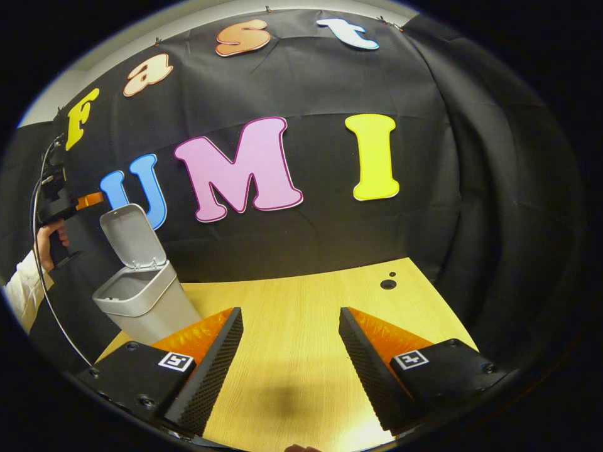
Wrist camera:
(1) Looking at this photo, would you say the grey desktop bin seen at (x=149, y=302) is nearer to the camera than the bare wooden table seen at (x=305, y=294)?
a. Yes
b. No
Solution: a.
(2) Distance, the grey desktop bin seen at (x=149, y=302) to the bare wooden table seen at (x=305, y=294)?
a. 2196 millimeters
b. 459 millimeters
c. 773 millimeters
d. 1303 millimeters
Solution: b.
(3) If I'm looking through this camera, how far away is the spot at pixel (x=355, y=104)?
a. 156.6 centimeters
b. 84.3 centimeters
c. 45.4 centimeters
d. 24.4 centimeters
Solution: c.
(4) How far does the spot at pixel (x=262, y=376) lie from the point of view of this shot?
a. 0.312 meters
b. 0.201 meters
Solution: a.
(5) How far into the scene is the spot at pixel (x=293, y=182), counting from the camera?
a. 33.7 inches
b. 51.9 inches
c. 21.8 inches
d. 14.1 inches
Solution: c.
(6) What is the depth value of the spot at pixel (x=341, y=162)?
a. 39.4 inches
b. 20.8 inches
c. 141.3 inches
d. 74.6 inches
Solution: b.
